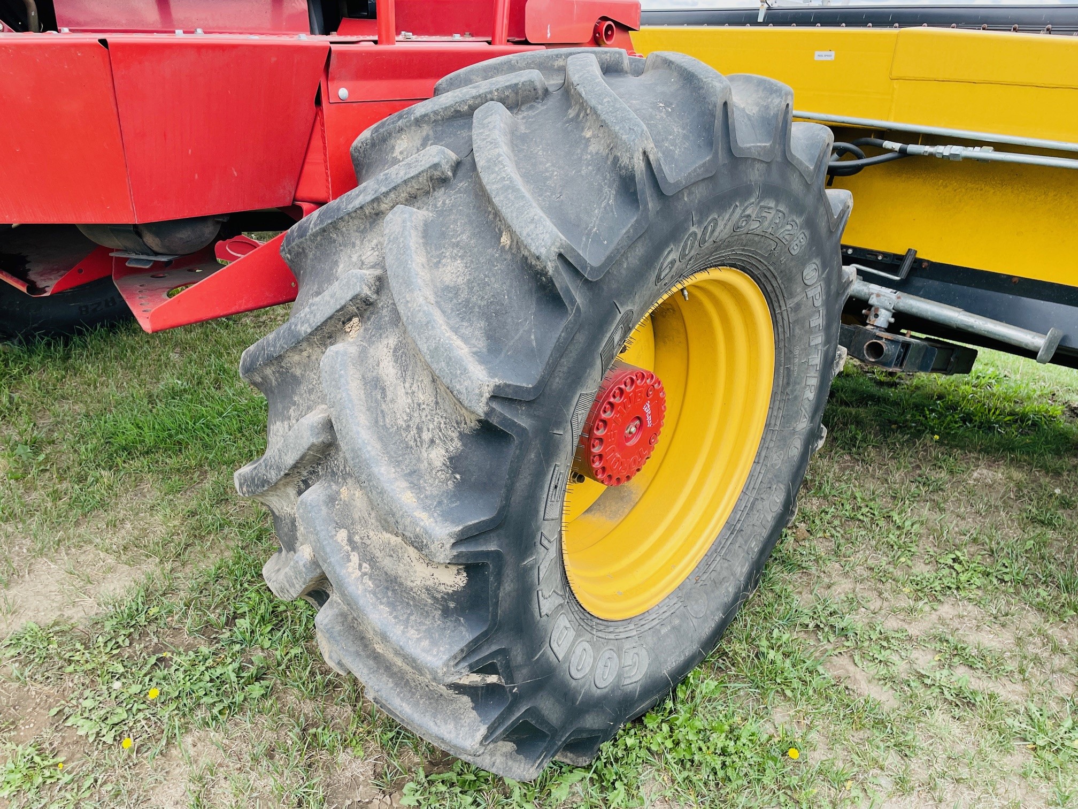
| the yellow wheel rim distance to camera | 2.6 metres. |
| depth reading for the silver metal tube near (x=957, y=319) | 2.7 metres. |
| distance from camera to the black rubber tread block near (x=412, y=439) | 1.8 metres. |
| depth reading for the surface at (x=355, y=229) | 1.9 metres. |
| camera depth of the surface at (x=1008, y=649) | 2.6 metres. |
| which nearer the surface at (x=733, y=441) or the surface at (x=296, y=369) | The surface at (x=296, y=369). |
